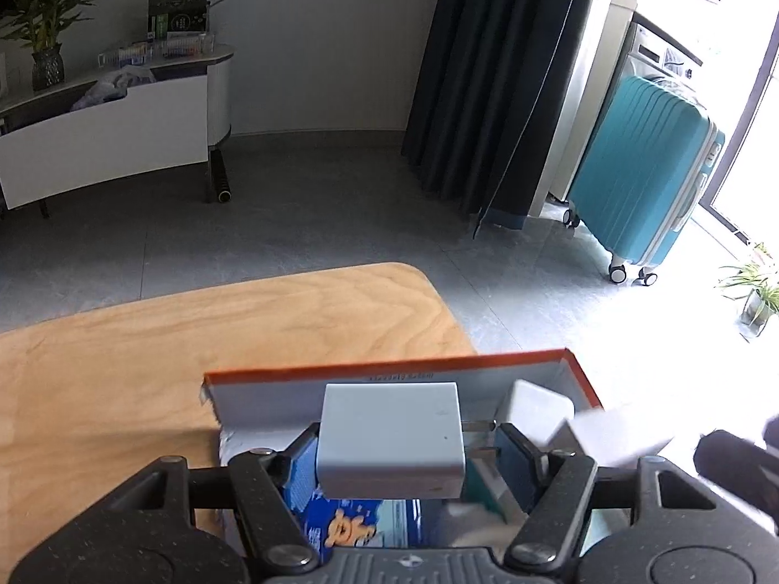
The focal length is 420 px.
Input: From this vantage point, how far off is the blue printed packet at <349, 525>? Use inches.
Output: 6.9 in
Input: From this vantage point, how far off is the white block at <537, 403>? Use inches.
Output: 8.3 in
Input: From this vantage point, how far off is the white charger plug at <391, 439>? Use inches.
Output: 5.2 in
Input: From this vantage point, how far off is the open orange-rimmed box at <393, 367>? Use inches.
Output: 9.1 in
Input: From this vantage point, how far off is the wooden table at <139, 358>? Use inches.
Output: 9.8 in
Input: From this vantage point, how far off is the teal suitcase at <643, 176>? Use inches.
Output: 40.2 in
